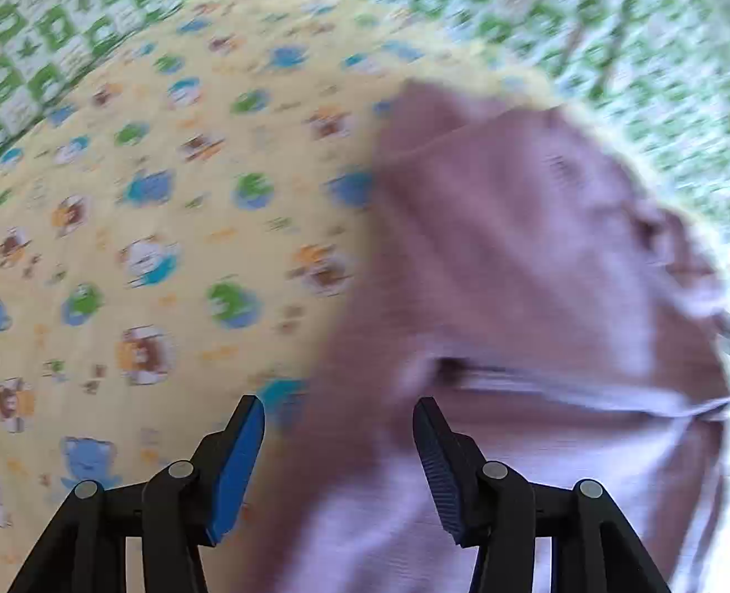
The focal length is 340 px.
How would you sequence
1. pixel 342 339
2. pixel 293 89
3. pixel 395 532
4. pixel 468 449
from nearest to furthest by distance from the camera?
pixel 468 449, pixel 395 532, pixel 342 339, pixel 293 89

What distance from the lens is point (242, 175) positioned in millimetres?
191

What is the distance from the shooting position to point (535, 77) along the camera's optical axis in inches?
11.79

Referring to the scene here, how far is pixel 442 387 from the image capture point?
5.97 inches

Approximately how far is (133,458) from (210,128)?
0.21 metres

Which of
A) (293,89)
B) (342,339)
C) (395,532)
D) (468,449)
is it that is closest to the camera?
(468,449)

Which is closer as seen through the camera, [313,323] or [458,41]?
[313,323]

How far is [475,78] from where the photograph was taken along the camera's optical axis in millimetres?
278

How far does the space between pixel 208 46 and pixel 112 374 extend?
0.31 m

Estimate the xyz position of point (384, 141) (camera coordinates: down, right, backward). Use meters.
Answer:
(-0.109, 0.015, -0.226)

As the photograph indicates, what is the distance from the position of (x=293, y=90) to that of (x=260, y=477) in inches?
10.26

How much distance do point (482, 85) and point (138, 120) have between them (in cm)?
30.6

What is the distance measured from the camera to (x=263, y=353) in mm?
151

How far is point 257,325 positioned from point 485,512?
127 millimetres

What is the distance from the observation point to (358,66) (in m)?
0.26

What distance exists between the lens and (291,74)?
0.784ft

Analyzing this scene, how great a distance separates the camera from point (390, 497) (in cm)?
12.1

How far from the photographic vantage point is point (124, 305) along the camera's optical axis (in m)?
0.14

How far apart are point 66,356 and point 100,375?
0.02 meters

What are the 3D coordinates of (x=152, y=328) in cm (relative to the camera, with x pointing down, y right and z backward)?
(1.4, -10.0, -13.9)

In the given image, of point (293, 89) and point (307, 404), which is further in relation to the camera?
point (293, 89)

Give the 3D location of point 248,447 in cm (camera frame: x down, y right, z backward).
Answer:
(4.4, -3.4, -9.0)
